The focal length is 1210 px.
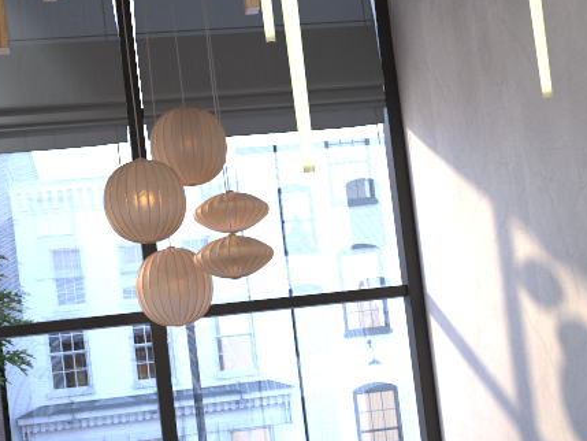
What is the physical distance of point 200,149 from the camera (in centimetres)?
725

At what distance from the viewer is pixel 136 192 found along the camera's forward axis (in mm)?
6779

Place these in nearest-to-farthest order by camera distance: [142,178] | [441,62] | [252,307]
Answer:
[142,178] → [441,62] → [252,307]

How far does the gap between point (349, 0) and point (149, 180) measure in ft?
8.86

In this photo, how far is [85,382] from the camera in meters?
8.29

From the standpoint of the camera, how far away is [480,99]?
6.93 meters

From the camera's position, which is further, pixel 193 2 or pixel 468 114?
pixel 193 2

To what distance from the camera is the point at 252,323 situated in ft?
27.9

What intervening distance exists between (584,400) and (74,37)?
451cm

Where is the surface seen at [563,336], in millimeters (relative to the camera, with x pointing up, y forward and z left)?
(-573, 5949, -1340)

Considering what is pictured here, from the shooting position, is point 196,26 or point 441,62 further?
point 196,26

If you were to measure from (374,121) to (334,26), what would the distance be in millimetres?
725

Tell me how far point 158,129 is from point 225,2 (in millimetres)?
1703

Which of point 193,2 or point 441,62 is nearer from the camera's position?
point 441,62

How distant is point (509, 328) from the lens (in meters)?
6.74

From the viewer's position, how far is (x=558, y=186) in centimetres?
586

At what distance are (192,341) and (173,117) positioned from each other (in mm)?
1840

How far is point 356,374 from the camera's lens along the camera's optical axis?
8567 millimetres

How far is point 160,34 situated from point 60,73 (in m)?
0.74

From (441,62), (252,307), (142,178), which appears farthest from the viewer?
(252,307)

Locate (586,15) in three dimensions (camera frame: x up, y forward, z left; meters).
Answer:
(0.90, 5.40, -1.30)

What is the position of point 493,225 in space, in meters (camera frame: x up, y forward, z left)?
(-0.03, 6.89, -1.14)

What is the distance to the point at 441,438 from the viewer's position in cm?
838
